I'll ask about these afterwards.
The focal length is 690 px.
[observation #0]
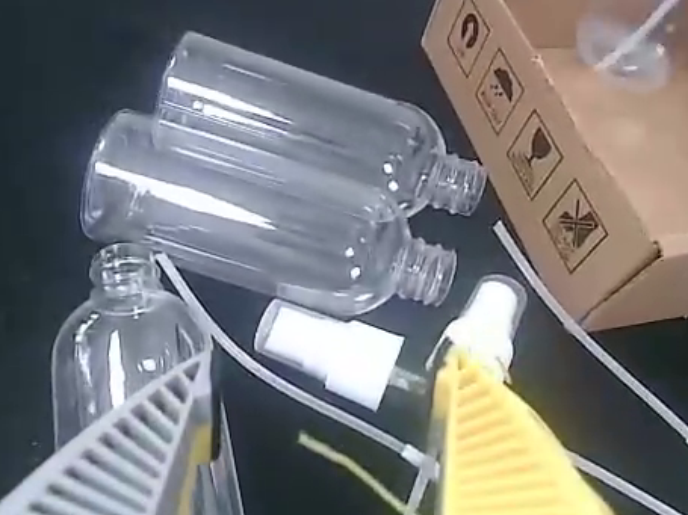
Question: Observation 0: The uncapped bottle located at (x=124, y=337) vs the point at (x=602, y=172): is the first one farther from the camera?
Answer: No.

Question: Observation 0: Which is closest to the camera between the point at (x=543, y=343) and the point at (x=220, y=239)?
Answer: point at (x=220, y=239)

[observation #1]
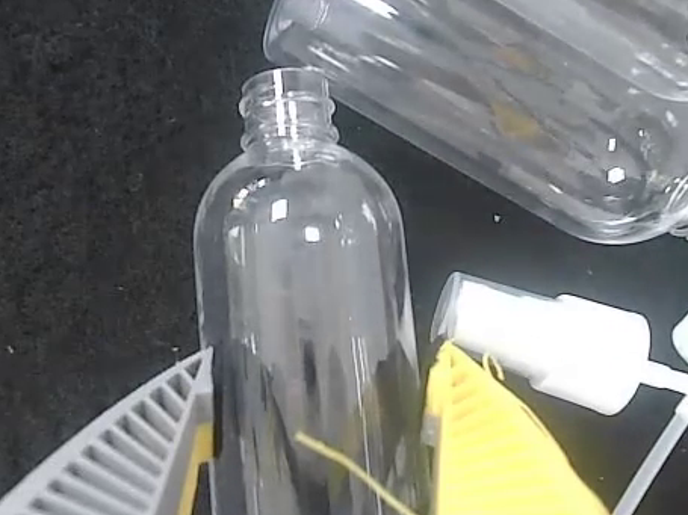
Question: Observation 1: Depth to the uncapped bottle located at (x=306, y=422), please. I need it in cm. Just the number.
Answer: 12.6

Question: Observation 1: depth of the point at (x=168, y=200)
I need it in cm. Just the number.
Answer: 16.5

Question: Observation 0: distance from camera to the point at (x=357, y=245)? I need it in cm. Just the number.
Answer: 21.9

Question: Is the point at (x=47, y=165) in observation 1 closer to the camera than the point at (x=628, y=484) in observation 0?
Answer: Yes.

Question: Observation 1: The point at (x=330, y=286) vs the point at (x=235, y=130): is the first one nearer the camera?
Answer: Yes.

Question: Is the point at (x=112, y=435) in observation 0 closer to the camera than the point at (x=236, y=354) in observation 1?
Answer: Yes.

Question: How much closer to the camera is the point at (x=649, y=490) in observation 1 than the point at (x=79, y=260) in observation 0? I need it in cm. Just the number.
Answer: 5.5

